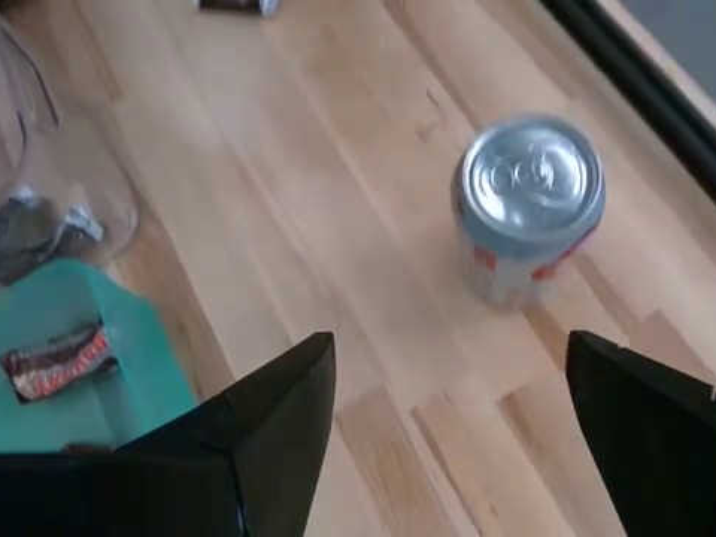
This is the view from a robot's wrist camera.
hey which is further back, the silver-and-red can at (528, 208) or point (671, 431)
the silver-and-red can at (528, 208)
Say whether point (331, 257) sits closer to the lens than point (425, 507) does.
no
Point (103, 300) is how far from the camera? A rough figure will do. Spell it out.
two hundred ninety millimetres
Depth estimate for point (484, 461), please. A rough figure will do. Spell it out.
two hundred seventy-five millimetres
